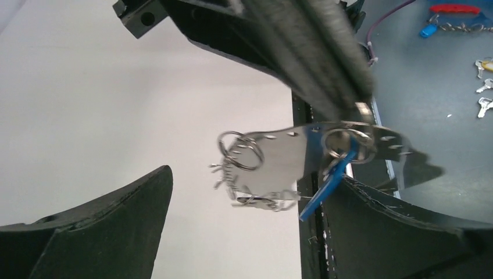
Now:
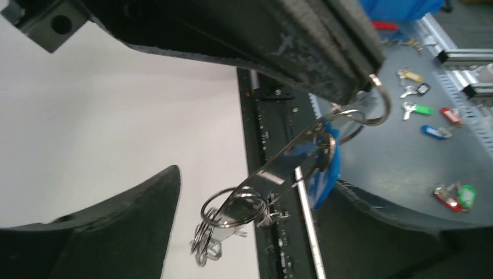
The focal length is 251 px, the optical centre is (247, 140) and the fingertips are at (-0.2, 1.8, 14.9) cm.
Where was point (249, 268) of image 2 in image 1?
[291, 256]
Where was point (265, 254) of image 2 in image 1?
[308, 244]
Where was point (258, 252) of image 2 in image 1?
[301, 242]
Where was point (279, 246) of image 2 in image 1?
[324, 238]
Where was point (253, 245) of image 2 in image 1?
[298, 235]
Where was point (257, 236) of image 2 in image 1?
[301, 226]
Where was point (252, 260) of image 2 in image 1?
[295, 248]
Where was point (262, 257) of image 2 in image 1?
[305, 247]
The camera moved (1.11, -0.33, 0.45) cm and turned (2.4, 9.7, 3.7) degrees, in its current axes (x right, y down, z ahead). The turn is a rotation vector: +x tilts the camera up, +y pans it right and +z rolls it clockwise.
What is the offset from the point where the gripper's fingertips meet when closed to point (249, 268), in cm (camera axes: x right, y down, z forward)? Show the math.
Same point in image 1: (291, 256)
Lens distortion: small
Without the rotation = (291, 256) rotated by (-2.4, -9.7, -3.7) degrees = (256, 265)
Disparity in x = 256 − 249 = 7 px, too small to triangulate
Depth by eye ≈ 35.7 cm
Right of the camera ≈ 0.2 cm
Down from the camera ≈ 18.4 cm
From the fingertips = (right, down, depth) − fingertips = (0.2, 18.4, 35.7) − (-0.2, 1.8, 14.9) = (0.4, 16.6, 20.8) cm
If I closed now, would that point be between the fingertips? no
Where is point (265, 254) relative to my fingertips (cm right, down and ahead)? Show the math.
Same point in image 1: (308, 244)
Lens distortion: small
Without the rotation = (308, 244) rotated by (-2.4, -9.7, -3.7) degrees = (272, 251)
Disparity in x = 272 − 265 = 7 px, too small to triangulate
Depth by eye ≈ 37.0 cm
Right of the camera ≈ 2.7 cm
Down from the camera ≈ 17.0 cm
From the fingertips = (right, down, depth) − fingertips = (2.7, 17.0, 37.0) − (-0.2, 1.8, 14.9) = (2.9, 15.2, 22.1) cm
If I closed now, would that point be between the fingertips? no
